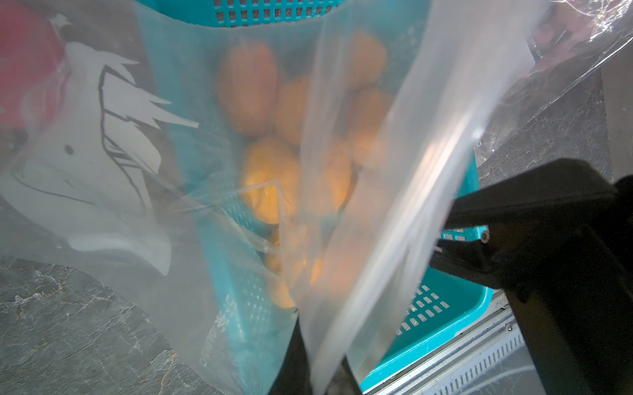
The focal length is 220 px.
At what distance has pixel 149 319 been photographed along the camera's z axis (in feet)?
0.795

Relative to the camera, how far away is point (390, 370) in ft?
0.658

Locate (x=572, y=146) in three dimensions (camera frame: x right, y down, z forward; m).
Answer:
(0.517, -0.080, 0.447)

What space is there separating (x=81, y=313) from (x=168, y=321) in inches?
3.14

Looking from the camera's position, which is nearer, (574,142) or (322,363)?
(322,363)

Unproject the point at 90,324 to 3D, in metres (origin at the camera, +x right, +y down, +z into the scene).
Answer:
(-0.231, 0.130, 0.227)

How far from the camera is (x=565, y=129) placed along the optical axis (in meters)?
0.439

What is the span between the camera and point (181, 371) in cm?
25.2

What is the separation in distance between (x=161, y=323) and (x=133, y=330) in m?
0.026

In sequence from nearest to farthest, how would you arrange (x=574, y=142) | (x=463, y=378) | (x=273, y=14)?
(x=273, y=14) < (x=463, y=378) < (x=574, y=142)

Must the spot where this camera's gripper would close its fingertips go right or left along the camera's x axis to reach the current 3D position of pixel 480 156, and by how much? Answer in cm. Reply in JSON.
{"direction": "right", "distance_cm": 27.8}

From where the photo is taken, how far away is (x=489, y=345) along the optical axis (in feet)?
1.267

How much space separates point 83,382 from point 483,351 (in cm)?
55.5

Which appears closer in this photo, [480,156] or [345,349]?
[345,349]

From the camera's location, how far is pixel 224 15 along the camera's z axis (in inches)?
7.83

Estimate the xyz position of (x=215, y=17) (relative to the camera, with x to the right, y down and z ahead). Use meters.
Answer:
(-0.089, -0.142, 0.196)

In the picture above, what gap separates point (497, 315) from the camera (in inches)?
15.43

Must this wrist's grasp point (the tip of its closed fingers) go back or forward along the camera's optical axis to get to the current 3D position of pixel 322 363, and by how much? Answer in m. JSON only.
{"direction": "back", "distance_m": 0.031}

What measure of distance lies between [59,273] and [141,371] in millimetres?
127

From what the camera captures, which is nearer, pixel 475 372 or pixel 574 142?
pixel 475 372

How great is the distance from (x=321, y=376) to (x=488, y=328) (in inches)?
18.82

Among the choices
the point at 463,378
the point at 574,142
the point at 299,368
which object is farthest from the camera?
the point at 574,142

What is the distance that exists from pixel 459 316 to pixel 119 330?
354mm

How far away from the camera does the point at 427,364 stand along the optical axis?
13.78 inches

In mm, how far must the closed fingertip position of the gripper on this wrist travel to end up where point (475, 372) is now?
464

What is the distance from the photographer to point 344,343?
7.2 cm

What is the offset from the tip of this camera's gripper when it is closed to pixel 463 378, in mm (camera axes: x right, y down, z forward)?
(247, 249, 276)
